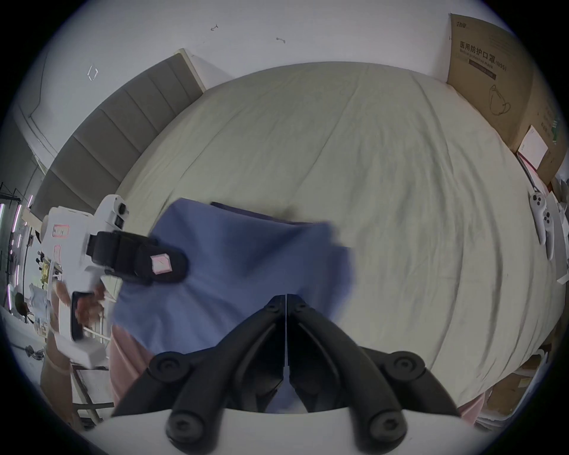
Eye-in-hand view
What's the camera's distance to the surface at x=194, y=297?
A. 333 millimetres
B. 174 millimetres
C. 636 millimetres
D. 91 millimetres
B.

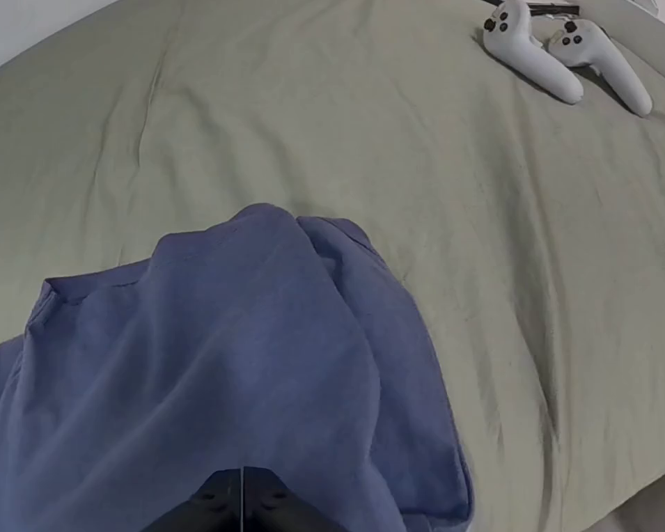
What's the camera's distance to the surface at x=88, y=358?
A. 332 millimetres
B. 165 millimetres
B.

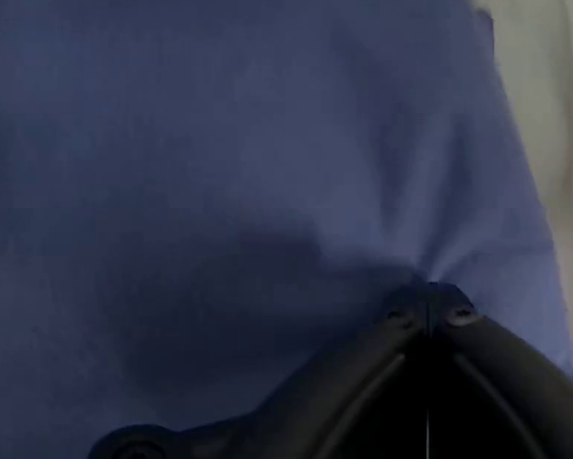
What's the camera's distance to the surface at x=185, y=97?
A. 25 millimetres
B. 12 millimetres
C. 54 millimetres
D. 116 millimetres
D.

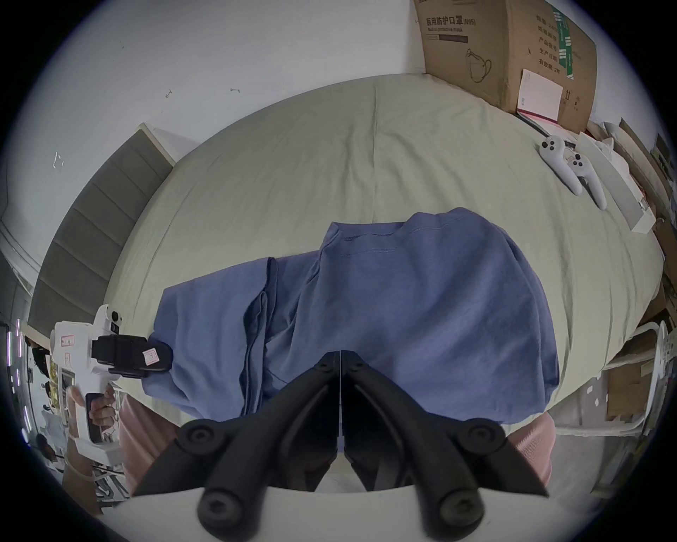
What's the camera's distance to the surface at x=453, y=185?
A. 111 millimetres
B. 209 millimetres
B.

